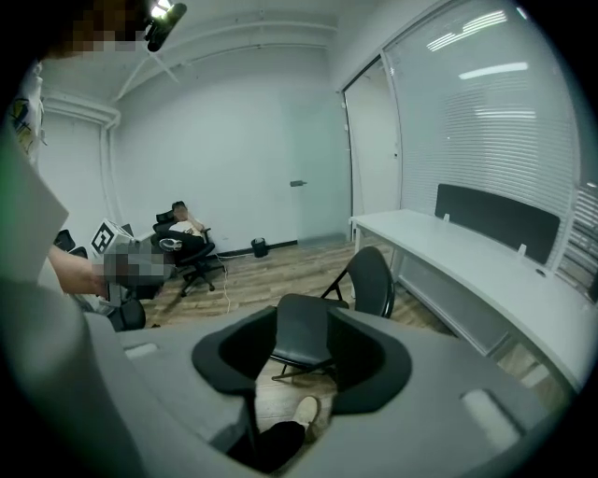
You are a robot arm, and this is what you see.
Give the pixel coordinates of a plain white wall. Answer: (225, 158)
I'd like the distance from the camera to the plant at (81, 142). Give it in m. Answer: Not in this picture.
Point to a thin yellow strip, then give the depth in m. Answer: No thin yellow strip in view.
